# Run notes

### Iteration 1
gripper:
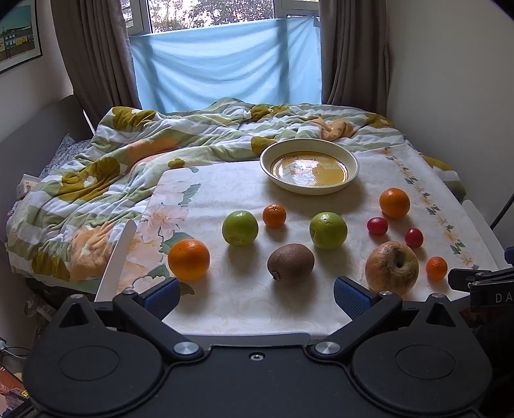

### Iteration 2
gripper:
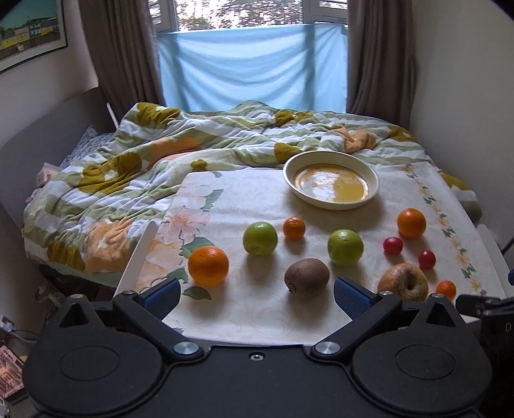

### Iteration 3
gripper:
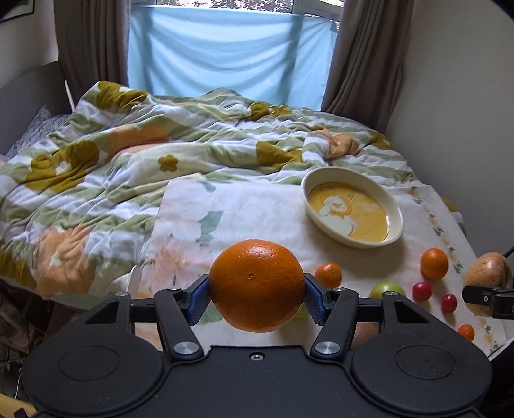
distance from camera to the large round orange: 116 millimeters
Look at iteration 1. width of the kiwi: 61 millimeters
